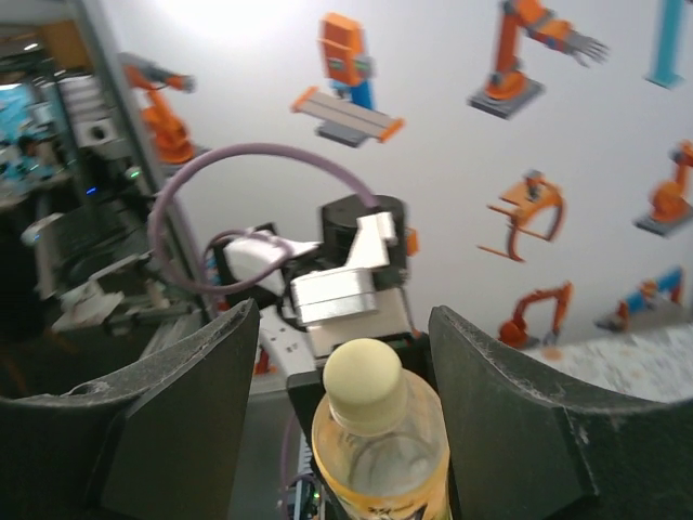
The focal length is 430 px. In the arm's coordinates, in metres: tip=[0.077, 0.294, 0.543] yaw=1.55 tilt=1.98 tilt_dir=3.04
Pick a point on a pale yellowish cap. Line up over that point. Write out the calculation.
Pale yellowish cap: pixel (363, 374)
Spot straight below the gripper: (352, 354)
Gap right in the picture ~ 0.003 m
Gap up in the picture ~ -0.008 m
Picture right, in the arm's axes = (cos(yaw), sin(yaw)) = (cos(1.55), sin(1.55)) = (0.021, 1.000)
Picture up, in the arm's axes = (-sin(yaw), cos(yaw)) = (-1.000, 0.021)
Move = gap right * picture right + gap up * picture up = 0.003 * (0.021, 1.000) + (-0.008) * (-1.000, 0.021) = (0.008, 0.003) m
New position = tip + move = (0.077, 0.294) + (0.008, 0.003) = (0.085, 0.297) m
Length of the move = sqrt(0.008**2 + 0.003**2) = 0.009 m
Lined up before moving (within 0.02 m)? 0.009 < 0.02, so yes
